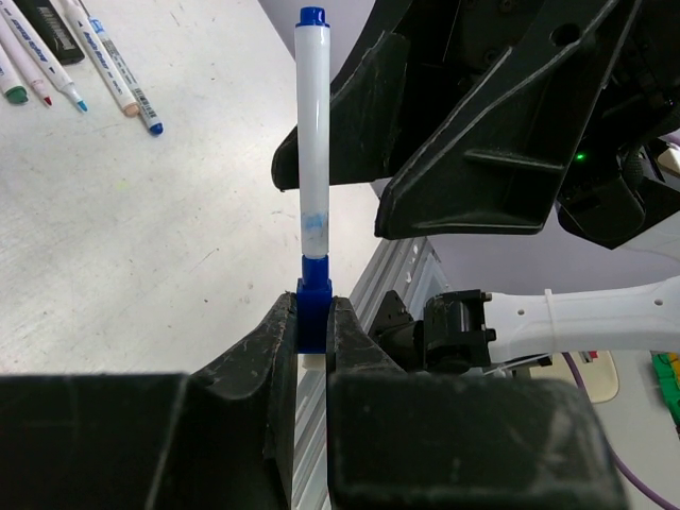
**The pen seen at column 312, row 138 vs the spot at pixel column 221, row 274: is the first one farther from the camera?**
no

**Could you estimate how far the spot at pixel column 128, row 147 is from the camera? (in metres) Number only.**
0.349

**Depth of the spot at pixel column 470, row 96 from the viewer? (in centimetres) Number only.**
12.2

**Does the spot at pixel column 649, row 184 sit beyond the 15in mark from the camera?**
no

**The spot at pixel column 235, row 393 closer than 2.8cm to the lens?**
no

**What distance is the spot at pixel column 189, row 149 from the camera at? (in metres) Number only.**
0.402

